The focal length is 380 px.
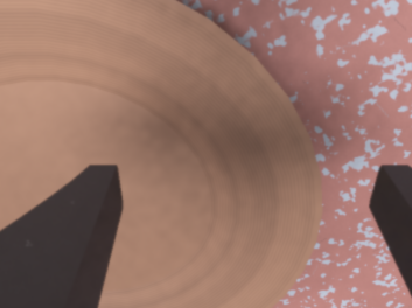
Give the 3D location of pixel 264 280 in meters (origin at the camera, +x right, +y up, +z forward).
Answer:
(0.032, -0.069, 0.215)

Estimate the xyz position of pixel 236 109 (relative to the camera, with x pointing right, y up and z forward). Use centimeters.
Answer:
(1.2, 1.9, 15.4)

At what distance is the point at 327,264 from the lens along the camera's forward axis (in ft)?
0.757

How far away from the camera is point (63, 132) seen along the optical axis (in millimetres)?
174

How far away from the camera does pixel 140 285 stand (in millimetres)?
238

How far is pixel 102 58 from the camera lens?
5.78 inches

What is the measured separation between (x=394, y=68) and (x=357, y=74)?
1.5cm

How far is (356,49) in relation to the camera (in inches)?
6.01

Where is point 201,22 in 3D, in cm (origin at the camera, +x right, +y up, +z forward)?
(-0.2, 4.6, 12.8)

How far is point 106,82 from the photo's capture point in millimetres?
157

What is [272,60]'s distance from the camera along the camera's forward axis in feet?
0.511

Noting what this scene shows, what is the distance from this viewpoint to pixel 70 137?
0.576 feet

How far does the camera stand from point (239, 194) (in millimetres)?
188
